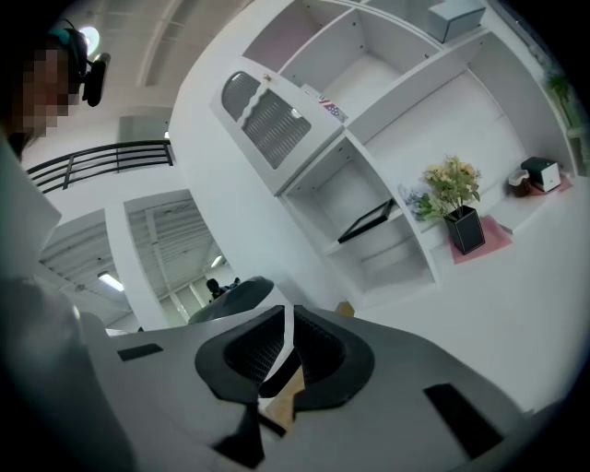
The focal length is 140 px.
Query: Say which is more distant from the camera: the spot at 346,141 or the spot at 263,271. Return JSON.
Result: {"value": "spot at 263,271"}
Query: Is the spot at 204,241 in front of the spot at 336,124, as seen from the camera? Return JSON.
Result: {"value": false}
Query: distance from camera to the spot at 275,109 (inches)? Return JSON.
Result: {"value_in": 14.1}
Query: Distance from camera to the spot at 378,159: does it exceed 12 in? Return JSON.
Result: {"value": true}
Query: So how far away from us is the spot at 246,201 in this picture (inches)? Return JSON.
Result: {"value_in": 37.8}
